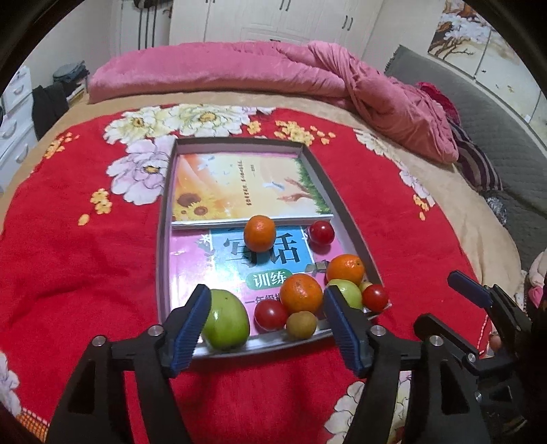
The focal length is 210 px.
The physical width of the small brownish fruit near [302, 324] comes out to 2.6cm.
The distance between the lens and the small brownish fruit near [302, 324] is 16.2cm.
